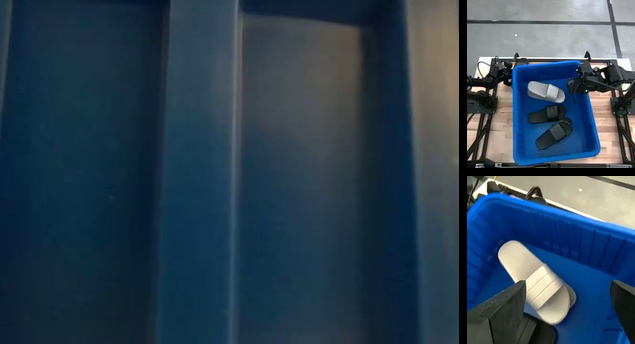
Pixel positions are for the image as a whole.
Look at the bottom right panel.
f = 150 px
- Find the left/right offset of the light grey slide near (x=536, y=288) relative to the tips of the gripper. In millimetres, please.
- 46 mm to the left
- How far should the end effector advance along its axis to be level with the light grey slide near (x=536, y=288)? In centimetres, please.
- 21.5 cm
